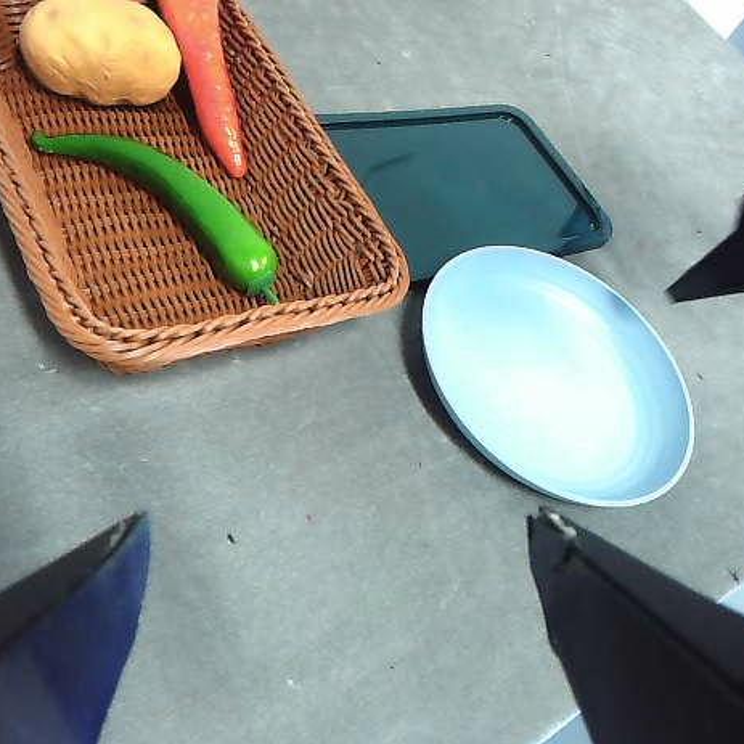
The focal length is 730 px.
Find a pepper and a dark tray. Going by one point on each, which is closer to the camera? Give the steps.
Pepper: pixel (163, 193), depth ≈ 42.6 cm
Dark tray: pixel (460, 169), depth ≈ 58.8 cm
Compare the depths: 42.6 < 58.8
Closer: pepper
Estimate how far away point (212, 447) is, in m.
0.379
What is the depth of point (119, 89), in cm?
44.5
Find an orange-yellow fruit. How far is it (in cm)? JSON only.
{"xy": [100, 50], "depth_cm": 42.7}
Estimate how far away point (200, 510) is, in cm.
35.8
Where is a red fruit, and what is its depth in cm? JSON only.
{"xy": [211, 82], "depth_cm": 46.4}
